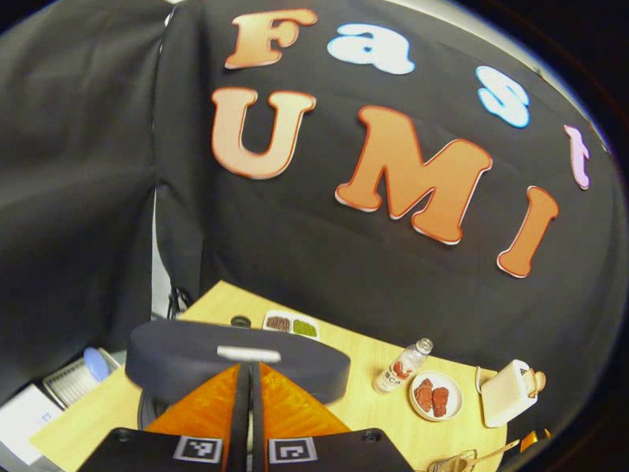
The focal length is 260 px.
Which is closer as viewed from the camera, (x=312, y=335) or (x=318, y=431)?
(x=318, y=431)

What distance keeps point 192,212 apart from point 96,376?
0.983m

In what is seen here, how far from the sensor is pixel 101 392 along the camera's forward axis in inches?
10.51

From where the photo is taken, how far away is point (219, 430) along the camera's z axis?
0.062m

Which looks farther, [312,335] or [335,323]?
[335,323]

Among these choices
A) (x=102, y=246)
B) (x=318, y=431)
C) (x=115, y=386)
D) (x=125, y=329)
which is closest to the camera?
(x=318, y=431)

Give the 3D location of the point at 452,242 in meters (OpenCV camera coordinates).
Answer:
(0.366, 0.009, 0.595)

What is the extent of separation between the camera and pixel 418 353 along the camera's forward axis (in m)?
0.458

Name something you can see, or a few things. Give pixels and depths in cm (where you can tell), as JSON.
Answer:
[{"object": "wooden spoon", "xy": [491, 454]}, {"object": "wire chopstick holder", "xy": [452, 468]}, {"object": "bottle", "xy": [402, 366], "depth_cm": 46.5}, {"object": "rice cooker", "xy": [183, 358]}, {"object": "wooden table", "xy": [378, 415], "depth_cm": 42.9}, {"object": "small condiment dish", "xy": [290, 325], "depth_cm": 66.8}]

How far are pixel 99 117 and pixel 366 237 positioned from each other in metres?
0.850

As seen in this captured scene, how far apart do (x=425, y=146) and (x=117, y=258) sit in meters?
1.050

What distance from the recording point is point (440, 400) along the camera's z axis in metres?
0.486

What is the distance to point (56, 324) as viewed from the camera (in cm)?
45.4

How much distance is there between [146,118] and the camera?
652mm

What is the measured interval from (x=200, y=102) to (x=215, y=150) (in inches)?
8.63

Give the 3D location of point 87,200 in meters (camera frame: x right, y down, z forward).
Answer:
(-0.624, -0.137, 0.498)

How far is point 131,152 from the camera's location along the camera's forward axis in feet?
2.085

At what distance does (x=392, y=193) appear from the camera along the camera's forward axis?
60.8cm
